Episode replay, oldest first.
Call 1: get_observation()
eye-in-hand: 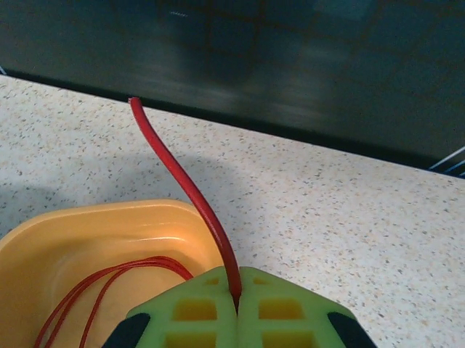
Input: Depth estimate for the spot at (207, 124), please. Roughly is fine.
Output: Depth: 0.31 metres.
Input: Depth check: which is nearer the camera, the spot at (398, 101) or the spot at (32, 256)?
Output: The spot at (32, 256), I think.
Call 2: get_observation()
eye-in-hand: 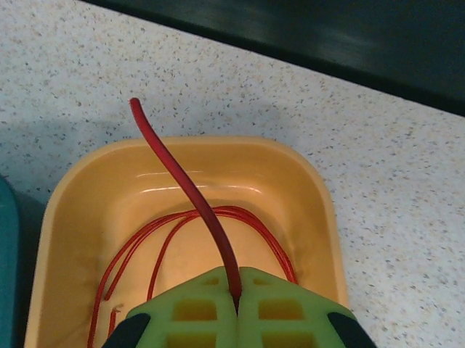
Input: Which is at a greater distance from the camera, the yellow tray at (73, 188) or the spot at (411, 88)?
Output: I'd go with the spot at (411, 88).
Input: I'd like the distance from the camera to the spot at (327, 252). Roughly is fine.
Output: It's 0.16 metres away.
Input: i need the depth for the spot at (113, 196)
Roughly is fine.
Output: Somewhere near 0.20 metres.
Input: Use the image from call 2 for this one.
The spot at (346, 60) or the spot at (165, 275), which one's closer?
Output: The spot at (165, 275), by the look of it.
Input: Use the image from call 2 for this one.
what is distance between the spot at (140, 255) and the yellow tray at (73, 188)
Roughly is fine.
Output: Roughly 0.07 metres in a straight line.
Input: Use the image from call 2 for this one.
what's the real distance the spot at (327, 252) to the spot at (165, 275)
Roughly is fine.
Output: The distance is about 0.12 metres.
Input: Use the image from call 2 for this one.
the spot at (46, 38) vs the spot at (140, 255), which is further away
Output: The spot at (46, 38) is the more distant one.
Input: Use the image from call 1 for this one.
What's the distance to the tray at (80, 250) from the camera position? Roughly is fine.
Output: Roughly 0.24 metres.
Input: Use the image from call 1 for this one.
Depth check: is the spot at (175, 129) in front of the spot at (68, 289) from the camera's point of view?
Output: nope
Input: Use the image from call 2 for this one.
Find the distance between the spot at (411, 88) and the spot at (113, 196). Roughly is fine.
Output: Close to 0.28 metres.
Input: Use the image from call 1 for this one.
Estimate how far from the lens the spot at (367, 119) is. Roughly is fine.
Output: Roughly 0.28 metres from the viewpoint.
